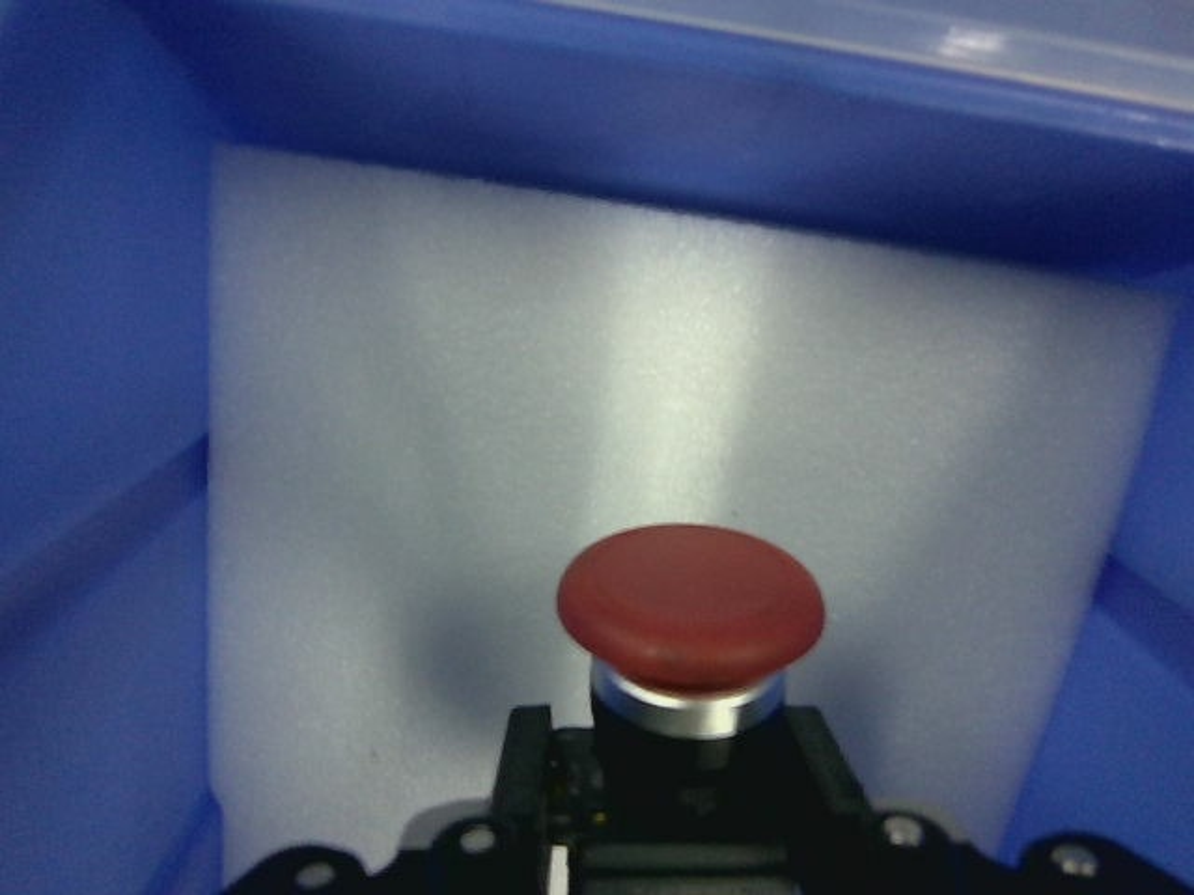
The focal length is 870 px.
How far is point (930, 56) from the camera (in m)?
0.114
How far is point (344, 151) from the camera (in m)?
0.149
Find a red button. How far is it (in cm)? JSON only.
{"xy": [691, 606], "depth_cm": 13.3}
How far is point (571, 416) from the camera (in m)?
0.163
